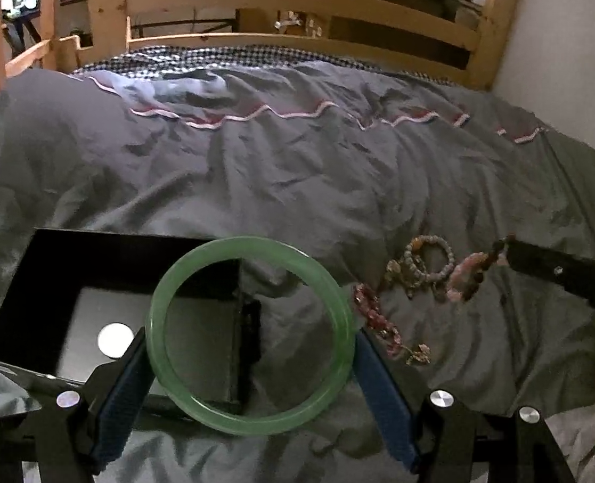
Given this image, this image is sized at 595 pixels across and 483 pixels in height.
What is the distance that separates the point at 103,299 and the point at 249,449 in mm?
172

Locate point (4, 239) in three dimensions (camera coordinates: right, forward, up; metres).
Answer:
(-0.248, 0.198, 0.005)

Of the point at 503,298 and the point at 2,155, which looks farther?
the point at 503,298

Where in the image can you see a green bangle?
(251, 335)

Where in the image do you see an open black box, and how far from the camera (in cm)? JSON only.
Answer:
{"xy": [47, 282], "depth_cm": 20.8}

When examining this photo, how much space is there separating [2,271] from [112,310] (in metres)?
0.112

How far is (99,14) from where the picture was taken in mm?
550

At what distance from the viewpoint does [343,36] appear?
31.49 inches

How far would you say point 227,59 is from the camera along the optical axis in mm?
677

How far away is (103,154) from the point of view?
277 mm

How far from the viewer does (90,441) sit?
54 mm

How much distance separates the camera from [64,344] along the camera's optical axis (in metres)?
0.206

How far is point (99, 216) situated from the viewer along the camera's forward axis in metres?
0.271

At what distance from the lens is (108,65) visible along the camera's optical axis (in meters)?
0.616

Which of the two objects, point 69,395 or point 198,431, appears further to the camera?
point 198,431

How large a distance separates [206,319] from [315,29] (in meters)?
1.015

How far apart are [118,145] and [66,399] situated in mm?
305

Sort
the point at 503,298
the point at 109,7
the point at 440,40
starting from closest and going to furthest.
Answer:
the point at 503,298, the point at 109,7, the point at 440,40

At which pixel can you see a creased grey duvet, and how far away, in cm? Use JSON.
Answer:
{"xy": [287, 175], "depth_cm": 35.8}

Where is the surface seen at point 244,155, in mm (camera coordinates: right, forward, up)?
(-59, 364, 99)
